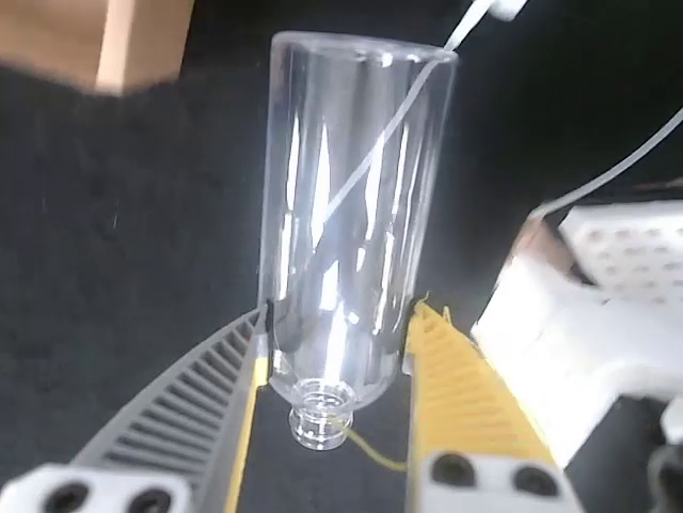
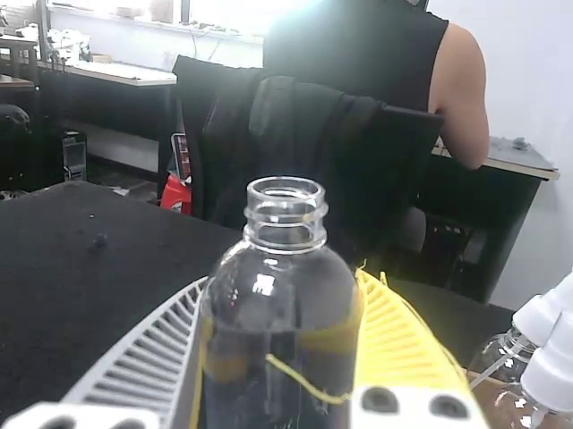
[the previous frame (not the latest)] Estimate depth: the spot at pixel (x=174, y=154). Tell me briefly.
I'd estimate 21.3 cm.

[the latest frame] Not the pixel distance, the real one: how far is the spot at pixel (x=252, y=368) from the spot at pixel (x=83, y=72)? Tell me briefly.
I'd say 240.3 cm.

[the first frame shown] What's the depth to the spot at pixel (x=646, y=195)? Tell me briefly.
Roughly 19.6 cm from the viewpoint.

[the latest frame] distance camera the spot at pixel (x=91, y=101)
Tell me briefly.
The depth is 233.7 cm.

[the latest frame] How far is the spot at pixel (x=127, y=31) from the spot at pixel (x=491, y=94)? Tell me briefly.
Looks like 200.1 cm.

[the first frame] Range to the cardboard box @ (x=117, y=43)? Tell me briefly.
Looks like 13.7 cm.

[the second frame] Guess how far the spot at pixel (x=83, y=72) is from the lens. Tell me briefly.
214.6 cm or so.

